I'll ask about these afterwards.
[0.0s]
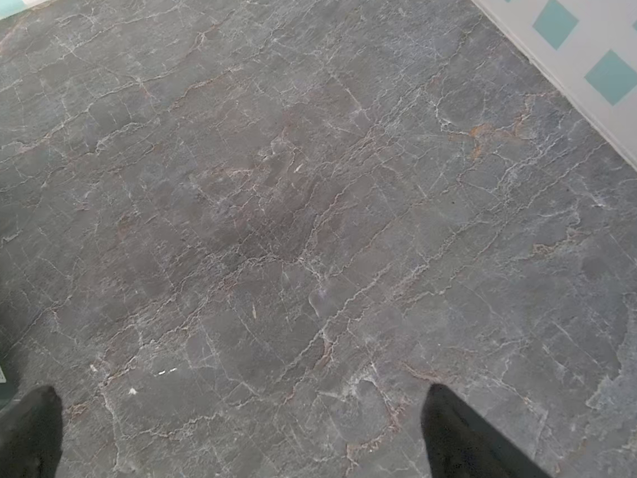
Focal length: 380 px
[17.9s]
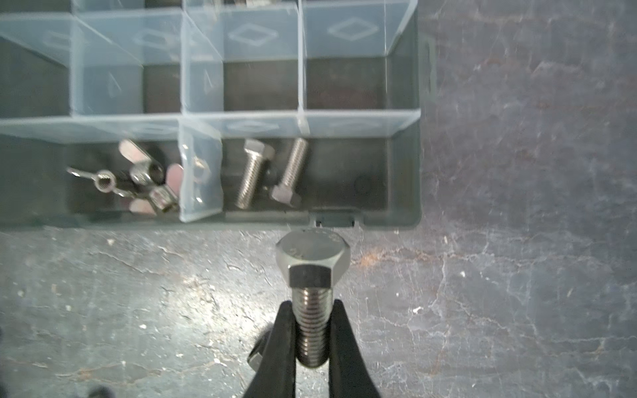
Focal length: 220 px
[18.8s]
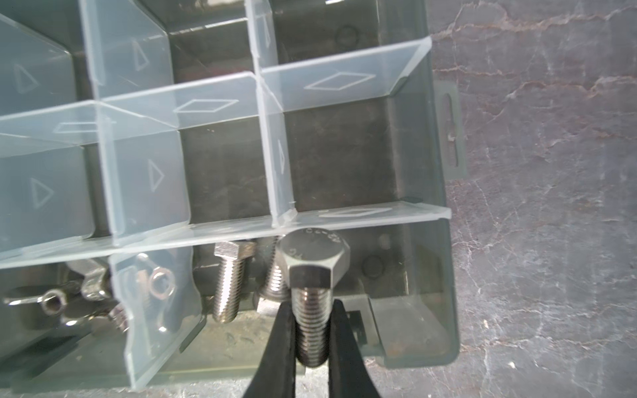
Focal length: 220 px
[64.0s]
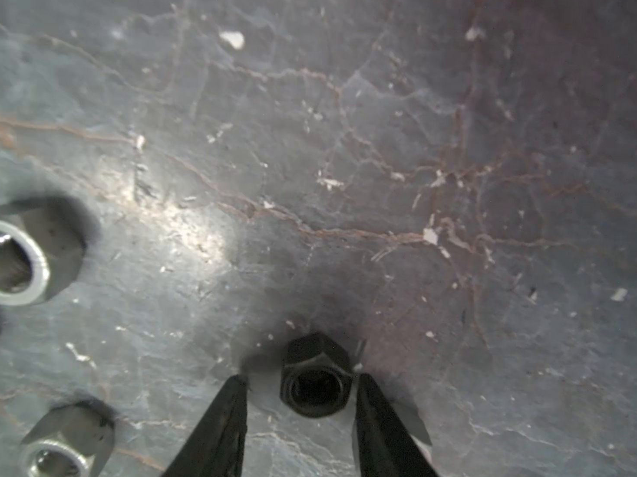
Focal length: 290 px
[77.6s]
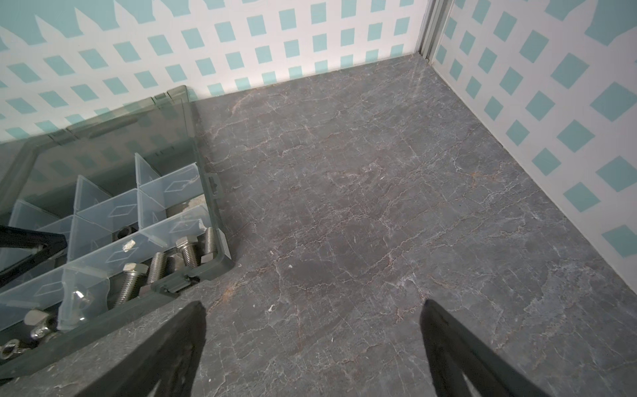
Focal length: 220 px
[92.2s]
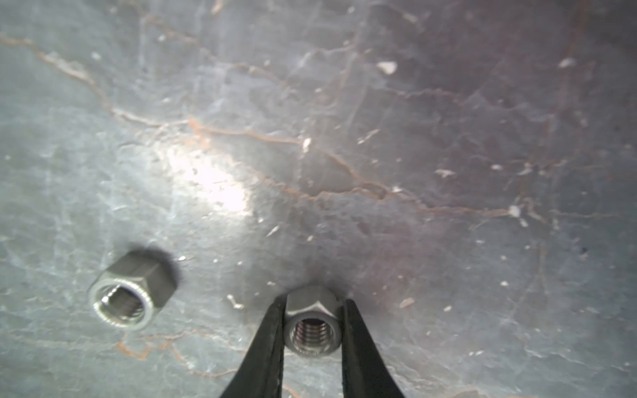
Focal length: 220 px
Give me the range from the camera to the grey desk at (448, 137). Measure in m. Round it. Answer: Around 0.08 meters.
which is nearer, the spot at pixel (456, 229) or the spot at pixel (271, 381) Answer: The spot at pixel (271, 381) is nearer.
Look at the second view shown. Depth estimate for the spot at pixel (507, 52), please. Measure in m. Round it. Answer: The depth is 0.19 meters.
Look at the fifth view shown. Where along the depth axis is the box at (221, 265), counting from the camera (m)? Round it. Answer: Estimated at 0.24 meters.
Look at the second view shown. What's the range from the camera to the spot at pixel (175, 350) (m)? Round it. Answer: 0.20 meters.
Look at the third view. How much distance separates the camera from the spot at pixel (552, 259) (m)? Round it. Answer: I'd say 0.14 meters.
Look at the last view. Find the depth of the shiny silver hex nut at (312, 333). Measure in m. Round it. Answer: 0.09 meters, roughly.
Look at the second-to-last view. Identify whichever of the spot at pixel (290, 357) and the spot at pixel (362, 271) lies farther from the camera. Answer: Probably the spot at pixel (362, 271).
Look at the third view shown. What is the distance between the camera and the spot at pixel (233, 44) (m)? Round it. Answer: Maybe 0.15 meters.
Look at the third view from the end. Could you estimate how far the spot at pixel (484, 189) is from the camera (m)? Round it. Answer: It's about 0.08 meters away.
